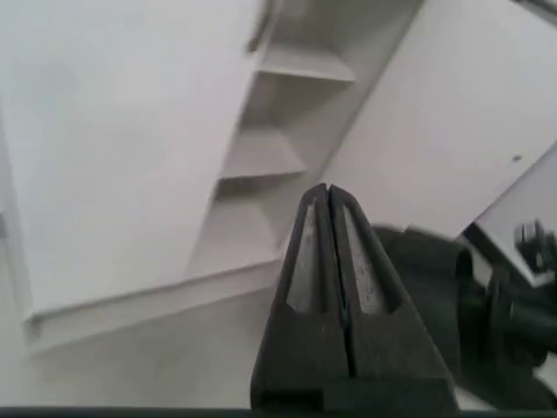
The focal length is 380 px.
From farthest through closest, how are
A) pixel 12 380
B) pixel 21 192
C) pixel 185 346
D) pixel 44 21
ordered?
pixel 185 346, pixel 12 380, pixel 21 192, pixel 44 21

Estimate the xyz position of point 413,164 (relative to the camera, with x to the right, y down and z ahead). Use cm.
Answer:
(23.6, -7.9, 66.0)

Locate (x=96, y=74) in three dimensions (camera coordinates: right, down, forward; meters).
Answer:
(-0.183, -0.135, 0.391)

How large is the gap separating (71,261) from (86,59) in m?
0.275

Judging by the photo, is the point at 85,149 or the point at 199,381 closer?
the point at 85,149

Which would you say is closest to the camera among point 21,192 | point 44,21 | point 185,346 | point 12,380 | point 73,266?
point 44,21

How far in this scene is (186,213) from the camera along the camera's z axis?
1.921 feet

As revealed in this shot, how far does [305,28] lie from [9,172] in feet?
1.720

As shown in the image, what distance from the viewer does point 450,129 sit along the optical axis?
60.1 cm

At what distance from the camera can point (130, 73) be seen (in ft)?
1.343

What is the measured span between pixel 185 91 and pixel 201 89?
0.021 m

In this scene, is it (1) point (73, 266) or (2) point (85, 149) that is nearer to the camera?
(2) point (85, 149)

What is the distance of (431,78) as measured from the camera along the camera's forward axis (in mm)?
595

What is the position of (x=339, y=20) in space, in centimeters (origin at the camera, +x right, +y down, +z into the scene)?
(10.3, -32.2, 64.7)

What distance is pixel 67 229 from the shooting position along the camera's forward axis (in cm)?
48.5

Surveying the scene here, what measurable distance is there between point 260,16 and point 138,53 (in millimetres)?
151

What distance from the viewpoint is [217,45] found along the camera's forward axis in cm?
44.6

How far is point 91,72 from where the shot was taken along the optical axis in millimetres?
387

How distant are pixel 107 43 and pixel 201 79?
11.1 centimetres

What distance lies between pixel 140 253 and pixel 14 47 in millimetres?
322

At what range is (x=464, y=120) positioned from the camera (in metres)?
0.581

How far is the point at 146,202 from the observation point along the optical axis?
1.738 feet

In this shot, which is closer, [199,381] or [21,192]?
[21,192]
